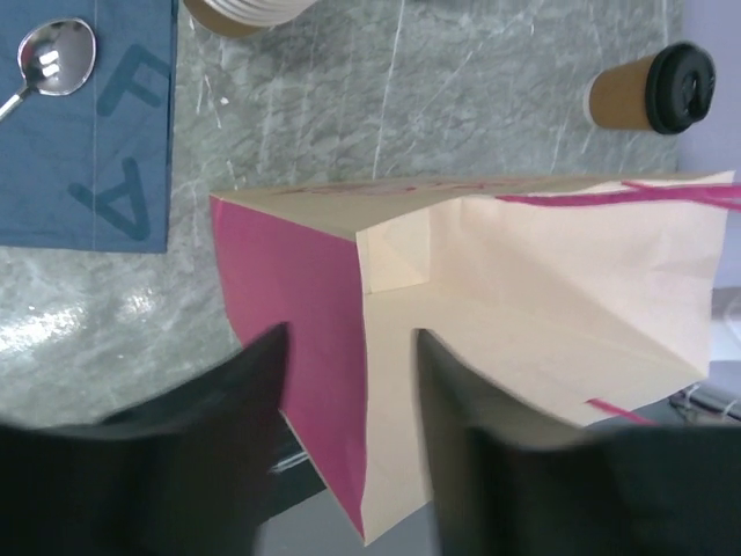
From the wrist camera view, how far is the bag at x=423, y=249 from the fingertips, in meters? A rough figure will do.
0.32 m
From the wrist camera view, how far is the spoon from the fingertips, in meters? A rough figure will do.
0.29 m
